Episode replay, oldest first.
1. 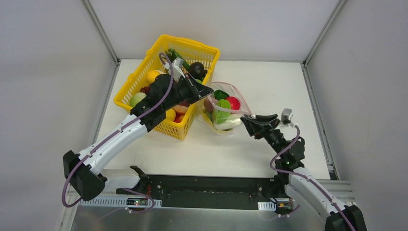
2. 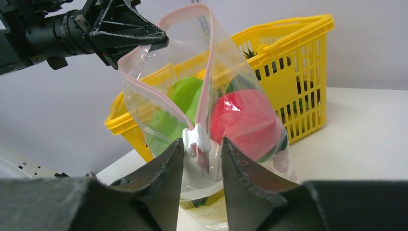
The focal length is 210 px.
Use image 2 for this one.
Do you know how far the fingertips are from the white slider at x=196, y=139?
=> 0.014 m
